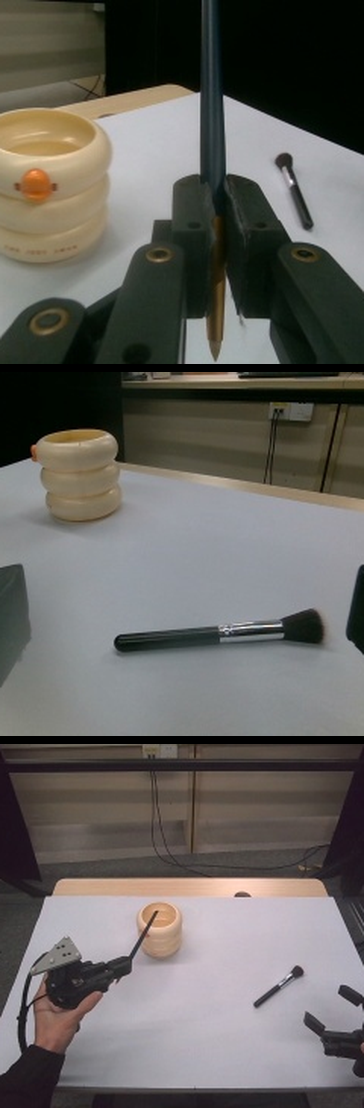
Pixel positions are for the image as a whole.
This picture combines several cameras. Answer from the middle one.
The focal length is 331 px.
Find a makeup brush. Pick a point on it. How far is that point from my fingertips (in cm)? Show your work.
Where the fingertips would meet: at (183, 572), depth ≈ 11.2 cm
Makeup brush: at (219, 632), depth ≈ 23.4 cm
Ahead = object depth − fingertip depth = 23.4 − 11.2 = 12.2 cm
Right of the fingertips ≈ 3.5 cm
Down from the fingertips ≈ 4.9 cm
Straight-line distance = √(ahead² + right² + down²) = √(12.2² + 3.5² + 4.9²) = 13.6 cm
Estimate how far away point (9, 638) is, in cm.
7.8
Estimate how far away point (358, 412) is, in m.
1.272
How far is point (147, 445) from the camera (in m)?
1.773
